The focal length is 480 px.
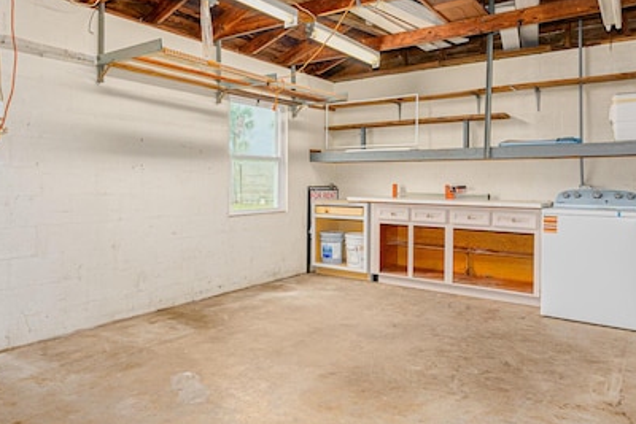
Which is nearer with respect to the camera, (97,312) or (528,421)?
(528,421)

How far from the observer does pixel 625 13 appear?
4721 millimetres

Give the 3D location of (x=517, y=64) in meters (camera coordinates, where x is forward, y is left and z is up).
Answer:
(5.40, -2.19, 1.65)

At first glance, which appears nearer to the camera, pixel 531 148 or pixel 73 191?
pixel 73 191

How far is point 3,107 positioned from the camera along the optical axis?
312 cm

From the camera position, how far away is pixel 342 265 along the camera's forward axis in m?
5.97

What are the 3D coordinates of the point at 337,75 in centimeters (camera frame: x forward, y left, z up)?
(660, -26, 191)

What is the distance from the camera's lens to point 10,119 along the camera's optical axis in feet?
10.5

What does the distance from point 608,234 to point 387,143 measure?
2799 millimetres

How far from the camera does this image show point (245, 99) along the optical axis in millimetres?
5235

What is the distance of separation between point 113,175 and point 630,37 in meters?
5.01

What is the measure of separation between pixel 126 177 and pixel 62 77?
942 mm

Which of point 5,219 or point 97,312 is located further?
point 97,312

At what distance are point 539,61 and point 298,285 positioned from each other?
11.9 ft

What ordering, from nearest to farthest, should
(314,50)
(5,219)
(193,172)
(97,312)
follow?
1. (5,219)
2. (97,312)
3. (193,172)
4. (314,50)

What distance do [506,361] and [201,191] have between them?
305 cm

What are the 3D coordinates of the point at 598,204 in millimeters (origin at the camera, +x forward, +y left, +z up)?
(4238, -2374, 74)

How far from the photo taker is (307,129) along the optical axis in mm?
6222

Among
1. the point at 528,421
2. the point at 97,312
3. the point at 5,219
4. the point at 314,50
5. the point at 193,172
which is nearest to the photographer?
the point at 528,421

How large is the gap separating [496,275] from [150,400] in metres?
4.19

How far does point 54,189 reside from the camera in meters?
3.49

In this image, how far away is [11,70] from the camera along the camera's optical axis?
3.19 m

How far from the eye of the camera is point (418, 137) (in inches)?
237
